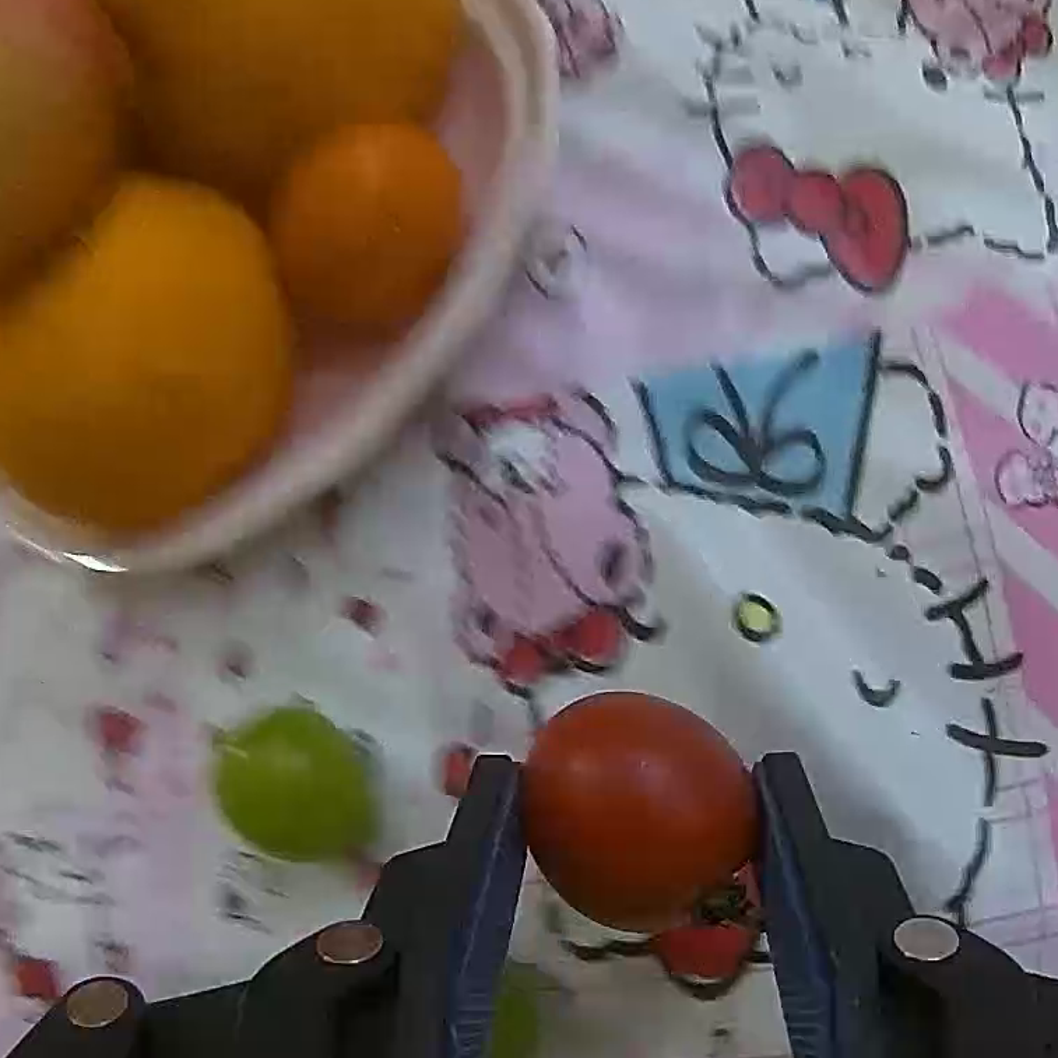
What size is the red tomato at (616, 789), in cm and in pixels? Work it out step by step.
Actual span: about 3.3 cm
Edges: (548, 719), (714, 891)
Apparent span = sqrt((714 - 548)^2 + (891 - 719)^2) = 239 px
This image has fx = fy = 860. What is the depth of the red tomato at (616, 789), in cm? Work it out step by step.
Depth = focal length * actual span / apparent span = 860 * 3.3 / 239 = 11.9 cm
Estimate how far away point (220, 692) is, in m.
0.185
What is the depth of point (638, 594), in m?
0.167
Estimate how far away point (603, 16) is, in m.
0.195
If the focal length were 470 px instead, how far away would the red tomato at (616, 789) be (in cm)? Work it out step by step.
Depth = focal length * actual span / apparent span = 470 * 3.3 / 239 = 6.5 cm
